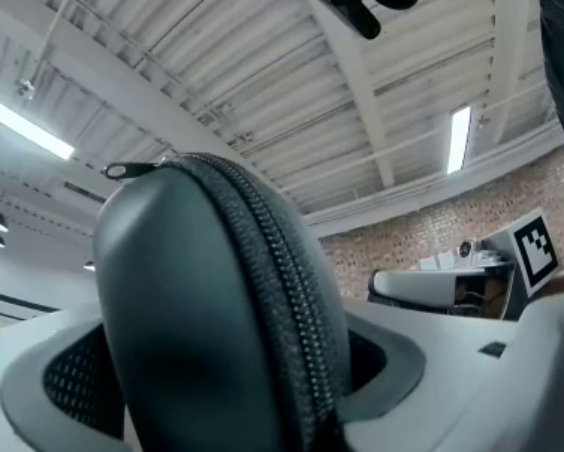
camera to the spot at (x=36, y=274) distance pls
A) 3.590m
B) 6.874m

A) 3.590m

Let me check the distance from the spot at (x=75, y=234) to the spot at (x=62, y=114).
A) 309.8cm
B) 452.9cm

B) 452.9cm

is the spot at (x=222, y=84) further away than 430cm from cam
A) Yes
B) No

B) No

